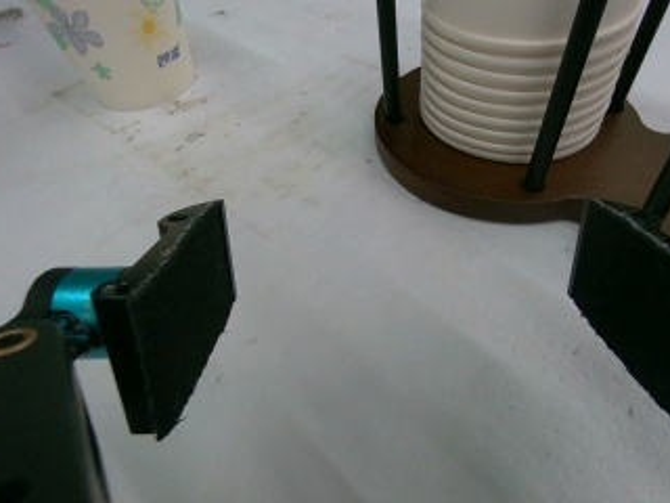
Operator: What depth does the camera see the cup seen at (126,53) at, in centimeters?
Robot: Approximately 21.3 centimeters
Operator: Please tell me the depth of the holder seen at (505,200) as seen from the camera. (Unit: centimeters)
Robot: Approximately 15.1 centimeters
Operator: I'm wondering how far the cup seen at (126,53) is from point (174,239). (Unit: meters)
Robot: Approximately 0.167 meters
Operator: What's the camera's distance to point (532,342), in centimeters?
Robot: Approximately 12.7 centimeters
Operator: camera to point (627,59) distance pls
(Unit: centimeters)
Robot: Approximately 16.4 centimeters
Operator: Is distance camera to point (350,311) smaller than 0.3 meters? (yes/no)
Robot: Yes
